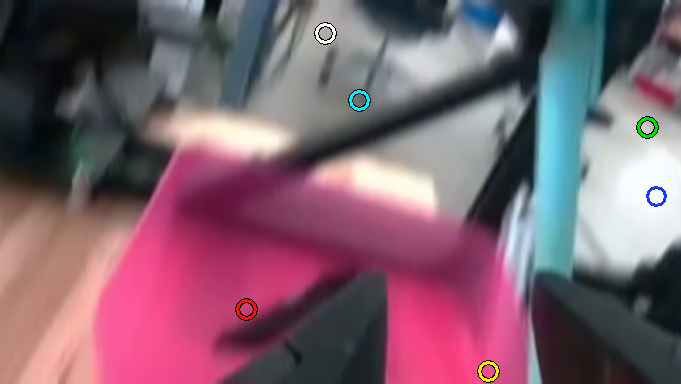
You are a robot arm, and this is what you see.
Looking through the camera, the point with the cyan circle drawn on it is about 9.9 ft away.
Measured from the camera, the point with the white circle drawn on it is 11.7 ft away.
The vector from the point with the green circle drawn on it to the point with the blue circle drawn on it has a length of 4.8 ft.
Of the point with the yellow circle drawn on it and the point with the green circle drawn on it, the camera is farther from the point with the green circle drawn on it.
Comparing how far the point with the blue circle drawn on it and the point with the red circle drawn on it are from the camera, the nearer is the point with the red circle drawn on it.
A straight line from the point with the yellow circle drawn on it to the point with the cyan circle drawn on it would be 8.8 ft long.
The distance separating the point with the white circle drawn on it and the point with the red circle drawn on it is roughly 11.0 ft.
